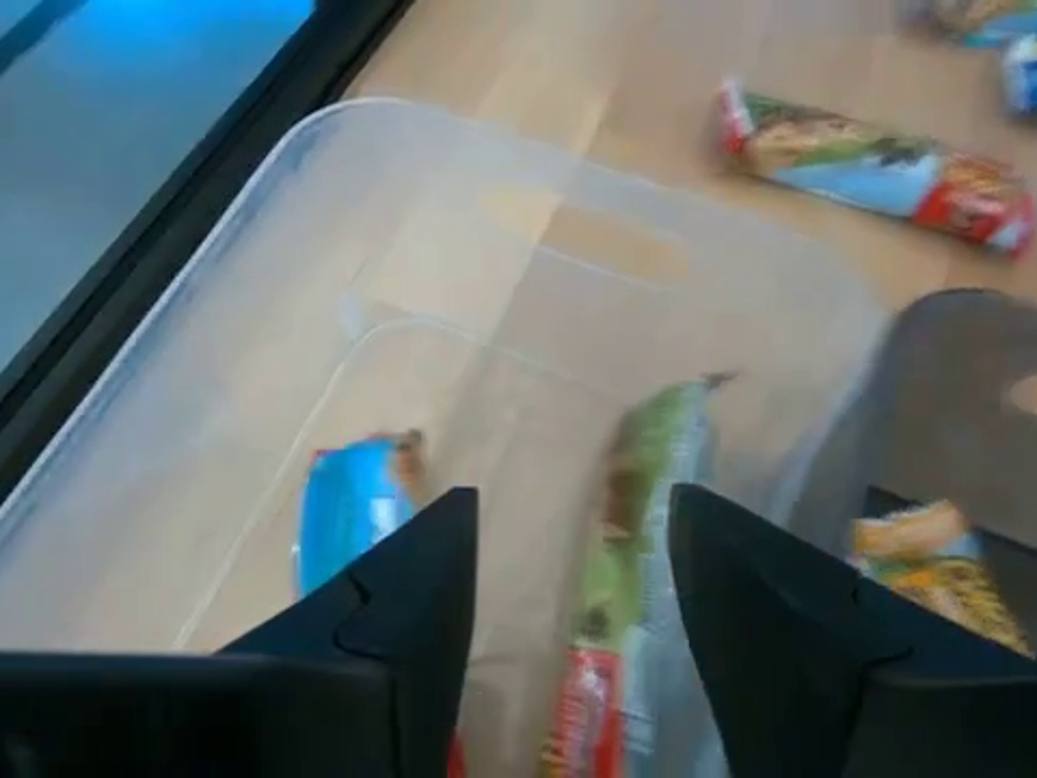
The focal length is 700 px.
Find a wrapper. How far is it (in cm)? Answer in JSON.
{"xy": [886, 171], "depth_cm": 25.6}
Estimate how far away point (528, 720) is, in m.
0.179
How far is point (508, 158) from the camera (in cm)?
26.3
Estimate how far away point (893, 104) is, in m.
0.293
